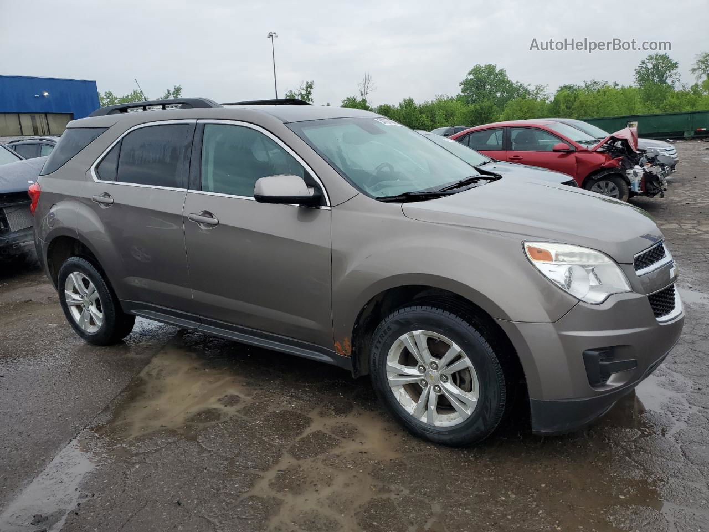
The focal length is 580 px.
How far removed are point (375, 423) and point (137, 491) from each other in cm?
131

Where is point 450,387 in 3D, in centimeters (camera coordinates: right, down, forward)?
(49, 61, 293)

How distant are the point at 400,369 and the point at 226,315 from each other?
1.28 metres

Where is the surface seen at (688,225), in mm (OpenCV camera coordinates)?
(4907, -591, 8531)

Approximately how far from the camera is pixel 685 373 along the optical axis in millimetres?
3797

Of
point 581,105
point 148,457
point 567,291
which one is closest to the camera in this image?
point 567,291

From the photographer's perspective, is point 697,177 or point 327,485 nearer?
point 327,485

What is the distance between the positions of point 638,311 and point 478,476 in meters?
1.08

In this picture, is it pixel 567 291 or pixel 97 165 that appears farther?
pixel 97 165

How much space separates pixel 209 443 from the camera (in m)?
3.20

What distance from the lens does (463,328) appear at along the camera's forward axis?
9.14 feet

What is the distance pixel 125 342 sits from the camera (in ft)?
16.0

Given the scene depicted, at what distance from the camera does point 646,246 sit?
287cm

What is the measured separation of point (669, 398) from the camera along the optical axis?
3.49 meters

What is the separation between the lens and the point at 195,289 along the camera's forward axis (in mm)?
3805

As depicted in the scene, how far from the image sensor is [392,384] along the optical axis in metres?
3.10

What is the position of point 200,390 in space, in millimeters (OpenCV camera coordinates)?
(-1026, 830, 3873)

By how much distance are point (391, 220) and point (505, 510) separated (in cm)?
148

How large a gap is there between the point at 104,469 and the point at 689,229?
817 cm

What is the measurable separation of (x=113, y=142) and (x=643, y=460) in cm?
396

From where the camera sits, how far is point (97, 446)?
3242 mm

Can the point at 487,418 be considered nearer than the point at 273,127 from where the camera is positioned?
Yes

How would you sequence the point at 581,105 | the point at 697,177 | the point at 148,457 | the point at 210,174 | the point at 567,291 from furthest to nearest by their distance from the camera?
the point at 581,105, the point at 697,177, the point at 210,174, the point at 148,457, the point at 567,291
